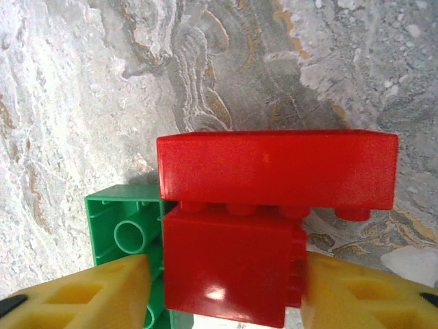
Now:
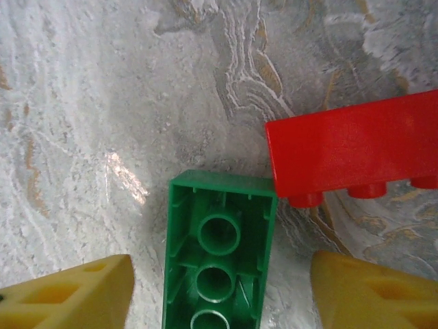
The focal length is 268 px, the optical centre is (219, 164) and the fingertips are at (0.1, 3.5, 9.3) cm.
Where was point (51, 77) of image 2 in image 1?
[45, 117]
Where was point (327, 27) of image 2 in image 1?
[266, 64]
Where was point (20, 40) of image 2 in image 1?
[20, 88]
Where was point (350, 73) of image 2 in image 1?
[290, 104]
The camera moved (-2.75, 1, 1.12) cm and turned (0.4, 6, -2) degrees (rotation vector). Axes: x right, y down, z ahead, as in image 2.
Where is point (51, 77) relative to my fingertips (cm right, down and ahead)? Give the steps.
In image 1: (45, 117)
Lens distortion: small
With the camera's turn undone = (45, 117) rotated by (-0.4, -6, 2) degrees = (4, 108)
Parallax in x = 4 - 51 = -47 px
Pixels from centre = 4 - 219 = -215 px
Depth = (focal length × move right - pixels from centre × move ahead) / parallax = (268 × (-2.75) - (-215) × 1.12) / (-47) = (-737 - (-240.8)) / (-47) = -496.2 / (-47) = 10.6 cm
Right of the camera = (x - centre x) × depth / focal length = (51 - 219) × 10.6 / 268 = -6.6 cm
Down from the camera = (y - centre y) × depth / focal length = (77 - 164) × 10.6 / 268 = -3.4 cm
Offset = (right, down, depth) - fingertips = (-6.6, -3.4, 10.6) - (0.1, 3.5, 9.3) = (-6.7, -6.9, 1.3) cm
Between the fingers? no
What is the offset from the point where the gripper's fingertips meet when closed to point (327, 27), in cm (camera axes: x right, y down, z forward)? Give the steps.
In image 1: (266, 64)
Lens distortion: small
With the camera's turn undone = (266, 64) rotated by (-0.4, -6, 2) degrees = (241, 69)
Parallax in x = 241 - 327 = -86 px
Pixels from centre = 241 - 219 = 22 px
Depth = (focal length × move right - pixels from centre × move ahead) / parallax = (268 × (-2.75) - 22 × 1.12) / (-86) = (-737 - 24.64) / (-86) = -761.64 / (-86) = 8.9 cm
Right of the camera = (x - centre x) × depth / focal length = (327 - 219) × 8.9 / 268 = 3.6 cm
Down from the camera = (y - centre y) × depth / focal length = (27 - 164) × 8.9 / 268 = -4.5 cm
Offset = (right, down, depth) - fingertips = (3.6, -4.5, 8.9) - (0.1, 3.5, 9.3) = (3.5, -8.0, -0.4) cm
Between the fingers? no
